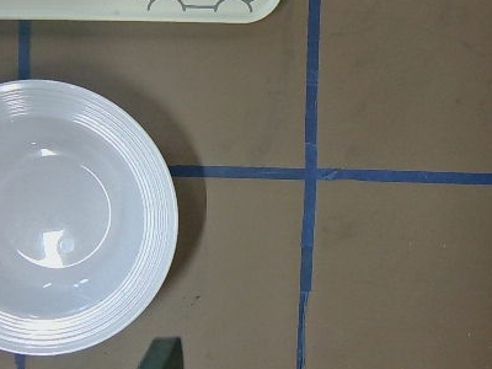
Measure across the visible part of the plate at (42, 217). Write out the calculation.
True size: about 22.5 cm
Edge pixels: (46, 81), (46, 354)
Size in the image = 354 - 81 = 273 px
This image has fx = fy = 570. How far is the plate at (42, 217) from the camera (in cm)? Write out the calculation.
Distance from the camera = focal length * true size / size in the image = 570 * 22.5 / 273 = 47.0 cm
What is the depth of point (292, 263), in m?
0.496
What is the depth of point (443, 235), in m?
0.497
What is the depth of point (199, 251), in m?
0.494
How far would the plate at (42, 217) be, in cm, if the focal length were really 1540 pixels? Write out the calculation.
Distance from the camera = focal length * true size / size in the image = 1540 * 22.5 / 273 = 126.9 cm
